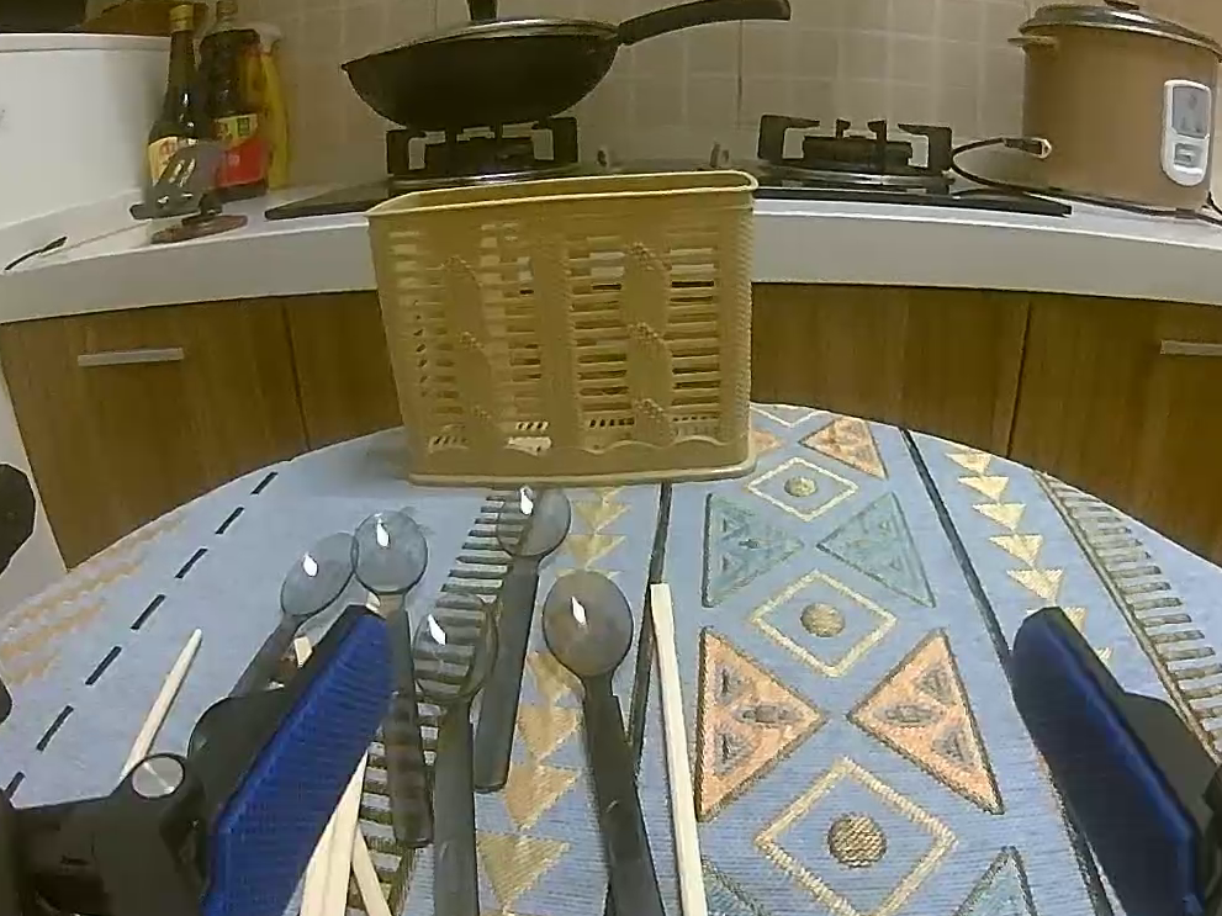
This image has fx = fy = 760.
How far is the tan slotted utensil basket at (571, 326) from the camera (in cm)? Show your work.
Actual size ≈ 17.7 cm
Opposite edges: (388, 333), (750, 323)
Apparent size = √((750 - 388)² + (333 - 323)²) = 362 px
Depth = focal length × actual size / apparent size = 760 × 17.7 / 362 = 37.2 cm
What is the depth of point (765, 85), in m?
1.026
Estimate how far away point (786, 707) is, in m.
0.240
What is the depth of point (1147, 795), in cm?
6.6
